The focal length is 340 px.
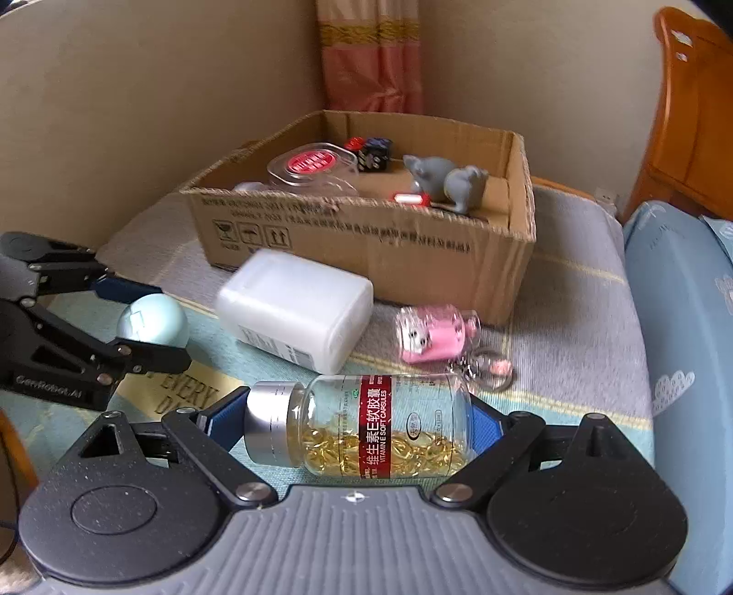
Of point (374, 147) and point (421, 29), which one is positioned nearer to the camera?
point (374, 147)

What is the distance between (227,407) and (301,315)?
0.086 m

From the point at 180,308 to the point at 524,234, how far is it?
0.215 meters

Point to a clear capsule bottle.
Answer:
[367, 426]

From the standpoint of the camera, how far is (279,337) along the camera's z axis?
190mm

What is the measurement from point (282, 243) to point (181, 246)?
0.492 feet

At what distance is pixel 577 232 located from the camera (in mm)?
306

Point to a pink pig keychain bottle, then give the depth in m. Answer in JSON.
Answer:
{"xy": [435, 334], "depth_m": 0.195}

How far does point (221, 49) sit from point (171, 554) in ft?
2.180

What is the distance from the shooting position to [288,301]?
0.195m

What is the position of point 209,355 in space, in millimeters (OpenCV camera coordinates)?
(-102, 29, 221)

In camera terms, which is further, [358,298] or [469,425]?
[358,298]

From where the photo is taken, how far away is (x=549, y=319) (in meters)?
0.228

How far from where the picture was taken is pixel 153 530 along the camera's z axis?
0.040m

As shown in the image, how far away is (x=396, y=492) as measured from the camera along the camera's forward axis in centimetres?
5.8

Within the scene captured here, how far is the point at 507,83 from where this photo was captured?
0.764 m

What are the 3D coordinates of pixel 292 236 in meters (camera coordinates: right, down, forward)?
(-0.043, -0.053, 0.225)

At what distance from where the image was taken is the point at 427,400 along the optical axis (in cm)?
11.8

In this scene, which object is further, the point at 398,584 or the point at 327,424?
the point at 327,424
